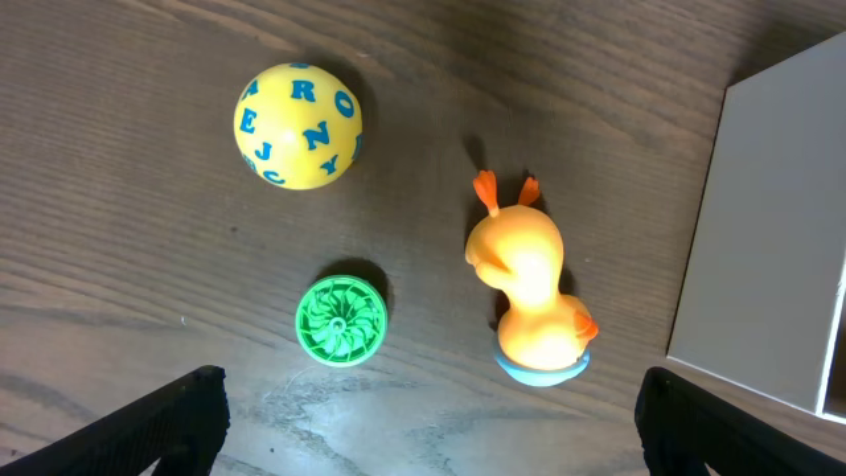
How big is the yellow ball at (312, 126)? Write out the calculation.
True size ≈ 6.2 cm
Opposite edges: (234, 126), (361, 126)
Size in the image = 361 − 234 = 127 px
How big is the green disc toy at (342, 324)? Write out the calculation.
True size ≈ 5.1 cm
Opposite edges: (342, 275), (342, 366)
Size in the image = 366 − 275 = 91 px
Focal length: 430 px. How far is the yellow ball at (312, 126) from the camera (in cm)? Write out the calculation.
Distance = focal length × true size / size in the image = 430 × 6.2 / 127 = 21.0 cm
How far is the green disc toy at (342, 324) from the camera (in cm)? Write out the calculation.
Distance = focal length × true size / size in the image = 430 × 5.1 / 91 = 24.1 cm
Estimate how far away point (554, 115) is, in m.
0.278
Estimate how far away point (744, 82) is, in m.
0.272
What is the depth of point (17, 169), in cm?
25.3
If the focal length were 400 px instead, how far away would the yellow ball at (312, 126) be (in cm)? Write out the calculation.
Distance = focal length × true size / size in the image = 400 × 6.2 / 127 = 19.5 cm
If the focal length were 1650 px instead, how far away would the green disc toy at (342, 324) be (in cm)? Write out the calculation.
Distance = focal length × true size / size in the image = 1650 × 5.1 / 91 = 92.5 cm
